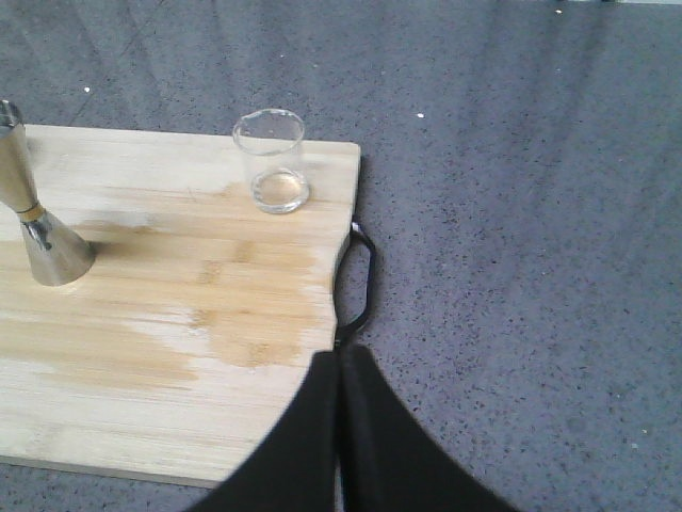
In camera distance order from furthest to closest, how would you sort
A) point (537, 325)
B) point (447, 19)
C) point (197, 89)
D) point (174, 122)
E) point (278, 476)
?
point (447, 19) → point (197, 89) → point (174, 122) → point (537, 325) → point (278, 476)

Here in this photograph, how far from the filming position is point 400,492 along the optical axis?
2.53 inches

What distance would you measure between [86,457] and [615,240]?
36.5cm

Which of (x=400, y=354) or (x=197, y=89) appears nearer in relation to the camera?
(x=400, y=354)

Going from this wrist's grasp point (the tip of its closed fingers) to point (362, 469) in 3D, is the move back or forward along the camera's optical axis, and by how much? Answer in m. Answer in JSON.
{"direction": "back", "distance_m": 0.047}

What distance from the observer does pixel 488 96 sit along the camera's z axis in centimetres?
50.6

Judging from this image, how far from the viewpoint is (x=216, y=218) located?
0.382 metres

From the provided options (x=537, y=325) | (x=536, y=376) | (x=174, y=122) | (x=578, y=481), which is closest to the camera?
(x=578, y=481)

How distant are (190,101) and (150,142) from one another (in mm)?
89

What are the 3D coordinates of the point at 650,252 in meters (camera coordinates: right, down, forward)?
(0.217, 0.005, 0.375)

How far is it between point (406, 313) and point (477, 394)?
0.068m

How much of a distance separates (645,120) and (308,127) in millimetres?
305

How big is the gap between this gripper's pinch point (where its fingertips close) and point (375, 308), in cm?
23.2

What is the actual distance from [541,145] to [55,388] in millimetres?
406

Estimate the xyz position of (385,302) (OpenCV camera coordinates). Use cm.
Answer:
(2.7, 3.9, 35.1)

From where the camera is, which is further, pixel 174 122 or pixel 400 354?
pixel 174 122

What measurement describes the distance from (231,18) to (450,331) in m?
0.476

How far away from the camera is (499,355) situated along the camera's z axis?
323mm

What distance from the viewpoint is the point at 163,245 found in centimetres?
36.6

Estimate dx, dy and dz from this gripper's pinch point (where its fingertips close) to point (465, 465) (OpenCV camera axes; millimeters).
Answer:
(63, 86, 163)

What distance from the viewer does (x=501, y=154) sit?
1.477 feet

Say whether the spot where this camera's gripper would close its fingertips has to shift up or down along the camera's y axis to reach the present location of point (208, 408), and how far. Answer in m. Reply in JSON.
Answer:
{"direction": "down", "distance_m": 0.057}

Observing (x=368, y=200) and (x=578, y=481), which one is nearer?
(x=578, y=481)

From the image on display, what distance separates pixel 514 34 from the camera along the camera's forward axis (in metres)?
0.581

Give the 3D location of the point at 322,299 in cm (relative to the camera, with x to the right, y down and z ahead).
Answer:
(-1.4, 3.5, 33.2)

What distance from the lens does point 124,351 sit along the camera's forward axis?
1.022 ft

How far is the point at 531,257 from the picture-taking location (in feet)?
1.226
